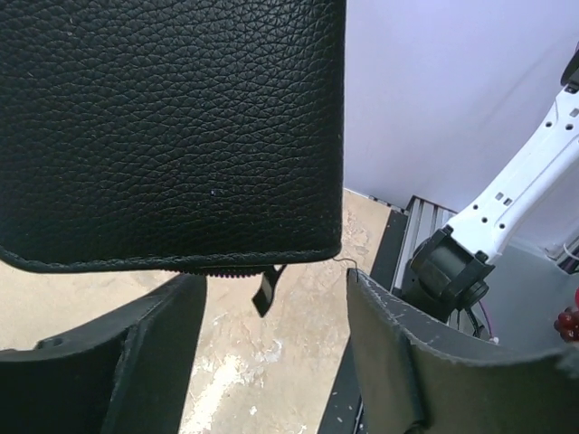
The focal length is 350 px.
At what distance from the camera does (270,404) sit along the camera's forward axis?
38.5 centimetres

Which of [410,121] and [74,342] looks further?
[410,121]

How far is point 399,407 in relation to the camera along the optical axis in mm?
74

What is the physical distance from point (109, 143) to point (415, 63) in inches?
24.33

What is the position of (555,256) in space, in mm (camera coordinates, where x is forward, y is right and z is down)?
(659, 492, 69)

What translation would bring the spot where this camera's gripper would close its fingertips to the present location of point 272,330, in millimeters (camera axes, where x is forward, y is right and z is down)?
(305, -21, 118)

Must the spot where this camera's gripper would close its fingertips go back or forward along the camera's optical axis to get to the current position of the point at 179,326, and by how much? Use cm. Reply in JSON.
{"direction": "back", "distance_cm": 4.2}

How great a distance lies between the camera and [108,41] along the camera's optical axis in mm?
81

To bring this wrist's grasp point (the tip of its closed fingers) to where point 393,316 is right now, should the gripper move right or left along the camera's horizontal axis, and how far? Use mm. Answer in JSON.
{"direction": "right", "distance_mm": 34}

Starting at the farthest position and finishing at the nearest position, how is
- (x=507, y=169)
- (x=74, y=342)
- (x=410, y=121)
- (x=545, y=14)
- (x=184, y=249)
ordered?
(x=410, y=121), (x=545, y=14), (x=507, y=169), (x=184, y=249), (x=74, y=342)

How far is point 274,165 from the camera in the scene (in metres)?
0.09

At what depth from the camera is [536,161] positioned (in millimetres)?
367

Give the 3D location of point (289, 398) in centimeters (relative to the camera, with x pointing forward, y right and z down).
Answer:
(39.4, -0.7, 20.1)

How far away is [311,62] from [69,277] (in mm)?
483

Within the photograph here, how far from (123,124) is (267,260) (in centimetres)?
5.0

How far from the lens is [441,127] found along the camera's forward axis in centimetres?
63.7

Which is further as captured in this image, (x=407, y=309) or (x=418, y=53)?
(x=418, y=53)

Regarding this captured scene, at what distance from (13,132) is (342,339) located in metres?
0.44

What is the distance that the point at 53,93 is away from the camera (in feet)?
0.27

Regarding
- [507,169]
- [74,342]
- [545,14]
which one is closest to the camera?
[74,342]

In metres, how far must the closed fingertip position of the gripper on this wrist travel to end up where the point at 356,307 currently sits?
0.04

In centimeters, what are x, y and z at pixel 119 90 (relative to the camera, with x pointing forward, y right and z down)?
(8.3, -4.2, -3.1)

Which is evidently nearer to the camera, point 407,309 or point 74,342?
point 74,342

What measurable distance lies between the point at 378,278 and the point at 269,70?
0.51 metres

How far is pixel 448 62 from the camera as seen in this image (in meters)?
0.58

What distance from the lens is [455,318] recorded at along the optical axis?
50.0cm

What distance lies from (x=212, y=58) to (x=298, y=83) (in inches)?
0.84
